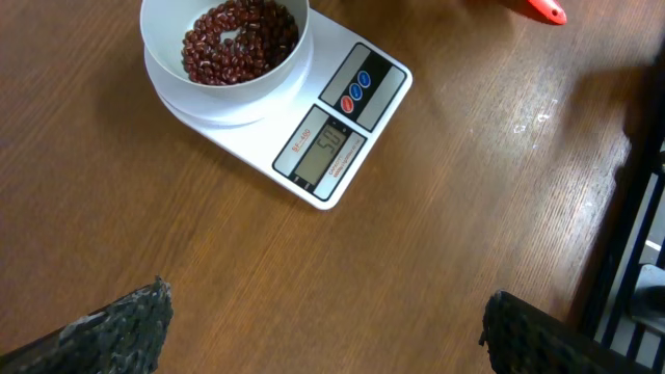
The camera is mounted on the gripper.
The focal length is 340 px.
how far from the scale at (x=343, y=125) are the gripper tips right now 21.7 centimetres.
